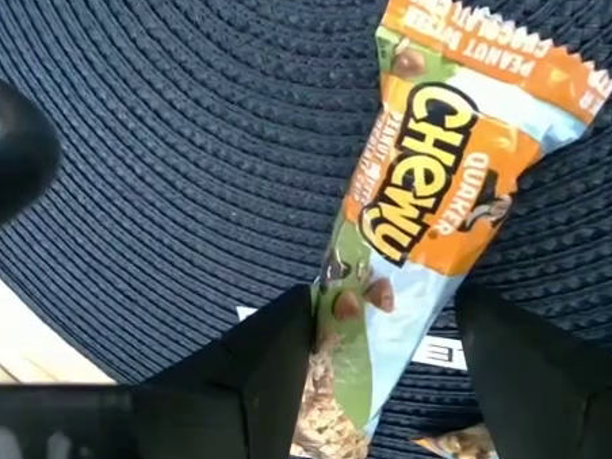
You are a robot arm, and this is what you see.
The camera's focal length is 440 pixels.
Prompt: Tell me how far into the scene the surface at 44,11 sits, measured from the camera. Use centimetres. Format: JSON
Response: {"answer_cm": 11.3}

Prompt: From the camera, how far is the surface at 144,336 (centimetres)? Format: JSON
Response: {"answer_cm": 14.8}

Prompt: Which one is deeper in the image, the surface at 501,413 or the surface at 118,252? Format: JSON
Response: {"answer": "surface at 118,252"}

Prompt: i need the depth for the surface at 90,238
Use centimetres. Format: JSON
Response: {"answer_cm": 13.9}

Prompt: Need depth of the surface at 375,433 from the camera. Use centimetres. Format: JSON
Response: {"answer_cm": 12.3}

Prompt: Let me know whether the surface at 106,7 is farther from the camera than 5 centimetres. Format: JSON
Response: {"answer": true}

